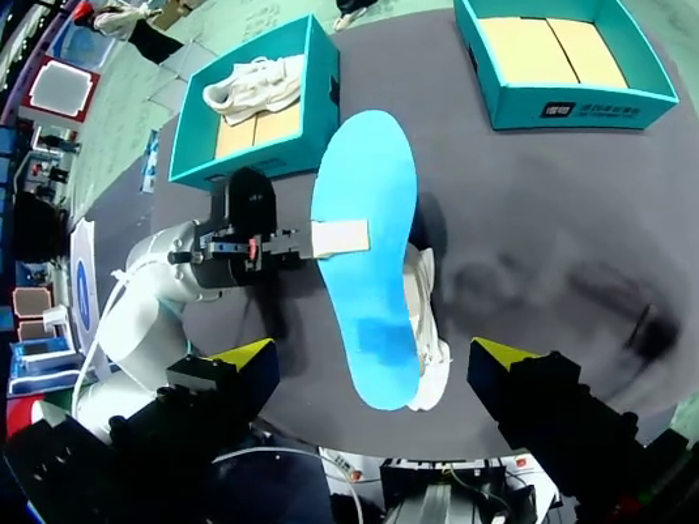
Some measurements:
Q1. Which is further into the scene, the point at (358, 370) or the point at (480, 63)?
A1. point at (480, 63)

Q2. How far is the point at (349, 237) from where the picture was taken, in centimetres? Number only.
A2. 20

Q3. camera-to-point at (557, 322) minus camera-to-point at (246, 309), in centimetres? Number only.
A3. -24

